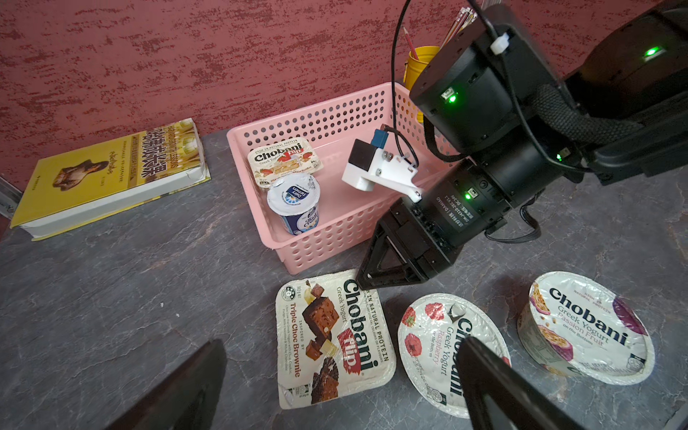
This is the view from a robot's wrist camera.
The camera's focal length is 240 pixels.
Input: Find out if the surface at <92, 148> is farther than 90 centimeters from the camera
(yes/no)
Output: No.
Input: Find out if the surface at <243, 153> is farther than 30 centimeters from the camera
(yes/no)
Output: Yes.
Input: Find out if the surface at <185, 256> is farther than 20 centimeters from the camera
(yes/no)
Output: Yes.
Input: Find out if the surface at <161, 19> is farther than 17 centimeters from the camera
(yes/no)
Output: Yes.
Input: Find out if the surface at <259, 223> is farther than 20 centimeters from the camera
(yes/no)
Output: Yes.
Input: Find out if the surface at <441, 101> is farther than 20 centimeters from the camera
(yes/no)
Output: No.
